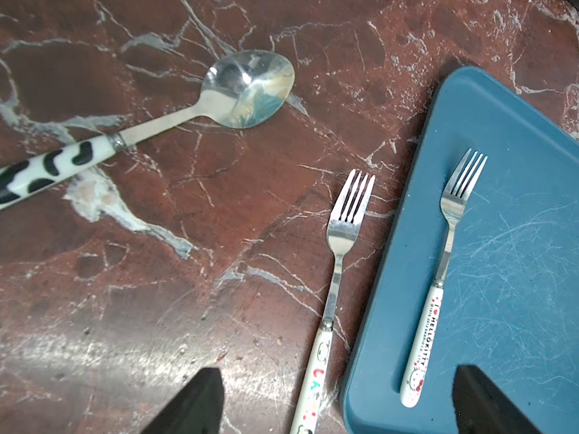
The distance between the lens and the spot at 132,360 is 7.6 in.
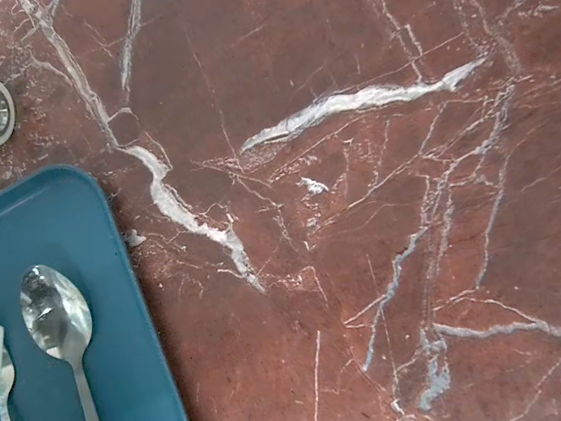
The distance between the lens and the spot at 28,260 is 11.7 in.
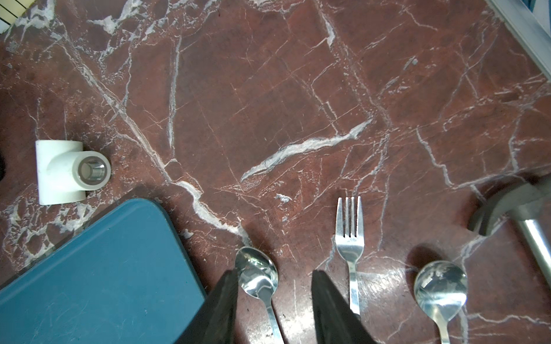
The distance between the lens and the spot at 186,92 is 8.1 in.
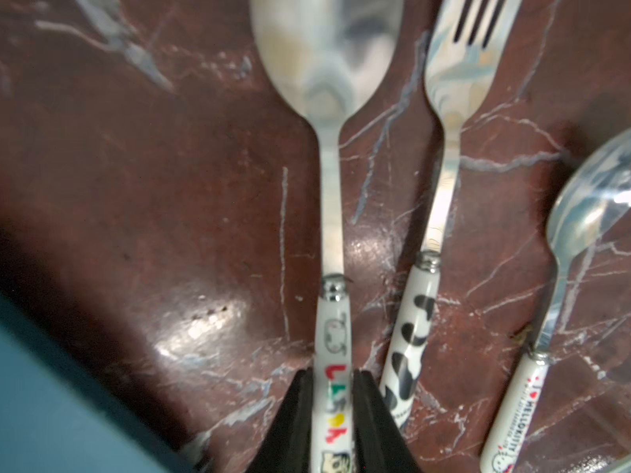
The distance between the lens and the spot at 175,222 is 3.2 in.
